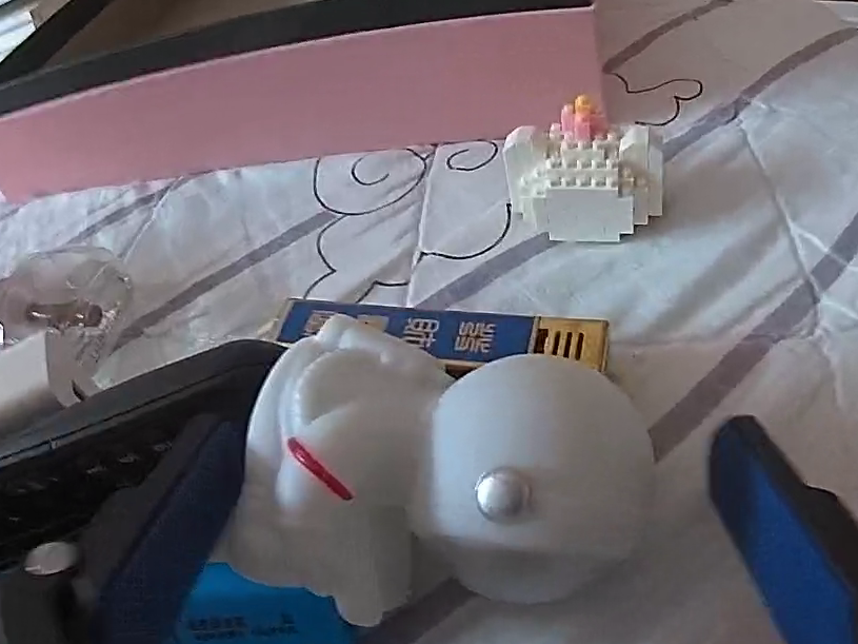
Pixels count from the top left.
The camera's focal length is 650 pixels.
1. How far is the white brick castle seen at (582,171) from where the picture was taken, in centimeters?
Approximately 17 cm
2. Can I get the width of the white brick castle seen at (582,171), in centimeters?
Approximately 4 cm
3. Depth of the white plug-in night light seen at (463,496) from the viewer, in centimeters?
Approximately 10 cm
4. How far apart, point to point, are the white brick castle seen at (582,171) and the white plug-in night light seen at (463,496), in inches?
Approximately 4 in
